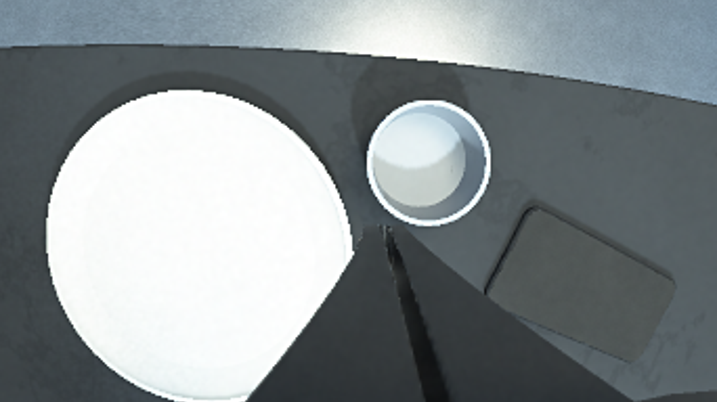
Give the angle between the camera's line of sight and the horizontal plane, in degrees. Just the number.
82
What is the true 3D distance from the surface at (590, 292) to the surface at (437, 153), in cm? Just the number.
15.5
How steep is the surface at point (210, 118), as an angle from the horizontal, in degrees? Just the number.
24
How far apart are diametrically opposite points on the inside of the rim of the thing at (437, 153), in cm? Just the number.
6.8
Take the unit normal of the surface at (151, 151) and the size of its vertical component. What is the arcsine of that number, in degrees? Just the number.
90
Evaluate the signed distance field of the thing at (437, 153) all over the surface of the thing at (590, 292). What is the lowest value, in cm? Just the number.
4.7
